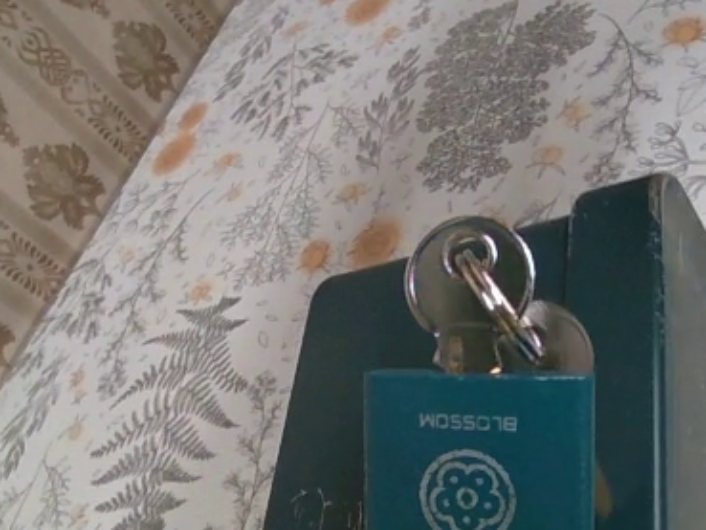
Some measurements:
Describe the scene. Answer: A teal padlock with keys on a metal ring is in front of a dark teal box. Beneath them is a white cloth printed with grey ferns, leaves and orange flowers. A beige and brown patterned surface shows in the upper left corner.
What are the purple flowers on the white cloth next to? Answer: The flowers are orange, not purple; they're among grey leaves.
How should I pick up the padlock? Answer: Grip the flat sides of its body and avoid pulling on the keys and ring.
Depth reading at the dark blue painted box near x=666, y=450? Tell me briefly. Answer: I'd estimate 0.105 m.
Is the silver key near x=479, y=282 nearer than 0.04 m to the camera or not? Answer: No
